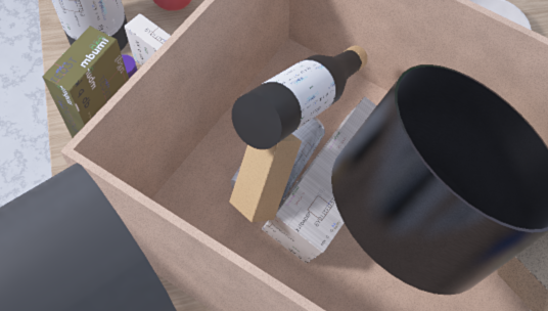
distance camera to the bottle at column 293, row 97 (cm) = 73.4
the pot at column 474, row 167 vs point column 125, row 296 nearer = point column 125, row 296
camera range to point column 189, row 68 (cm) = 83.8
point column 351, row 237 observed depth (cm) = 89.6
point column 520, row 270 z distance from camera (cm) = 74.8
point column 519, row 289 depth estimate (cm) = 77.5
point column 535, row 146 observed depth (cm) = 73.3
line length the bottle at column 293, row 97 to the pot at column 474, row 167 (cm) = 21.9
